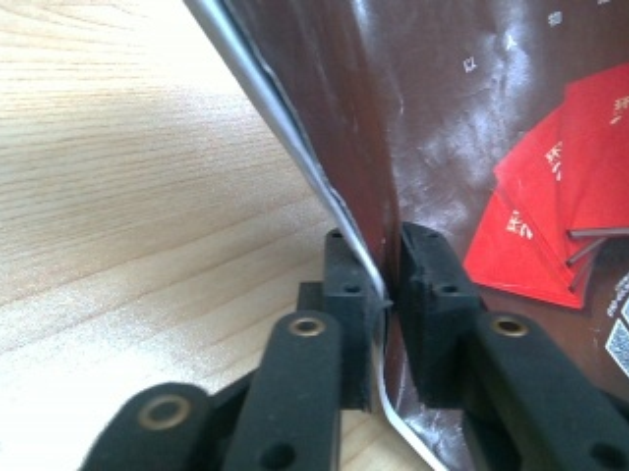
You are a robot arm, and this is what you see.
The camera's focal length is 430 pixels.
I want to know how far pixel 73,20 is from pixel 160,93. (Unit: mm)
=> The distance of pixel 73,20 from pixel 160,93 is about 42 millimetres.
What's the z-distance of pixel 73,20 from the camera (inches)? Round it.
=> In camera coordinates, pixel 73,20 has a depth of 6 inches.
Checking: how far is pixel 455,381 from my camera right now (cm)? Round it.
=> From the lens, pixel 455,381 is about 8 centimetres away.
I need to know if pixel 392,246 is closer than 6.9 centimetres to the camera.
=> nope
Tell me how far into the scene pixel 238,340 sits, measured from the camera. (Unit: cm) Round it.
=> From where the picture was taken, pixel 238,340 is about 12 centimetres away.
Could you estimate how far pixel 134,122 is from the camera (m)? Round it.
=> Pixel 134,122 has a depth from the camera of 0.14 metres.
